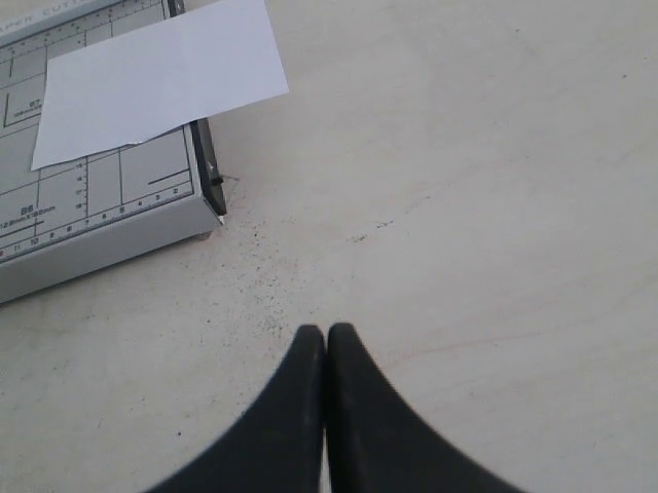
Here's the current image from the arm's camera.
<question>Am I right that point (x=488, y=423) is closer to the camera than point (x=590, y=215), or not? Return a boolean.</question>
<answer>True</answer>
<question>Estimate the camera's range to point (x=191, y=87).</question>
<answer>Around 31.6 cm.</answer>
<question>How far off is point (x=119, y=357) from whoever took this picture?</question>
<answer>Around 27.4 cm.</answer>
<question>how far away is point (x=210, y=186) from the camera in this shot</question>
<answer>Around 27.9 cm.</answer>
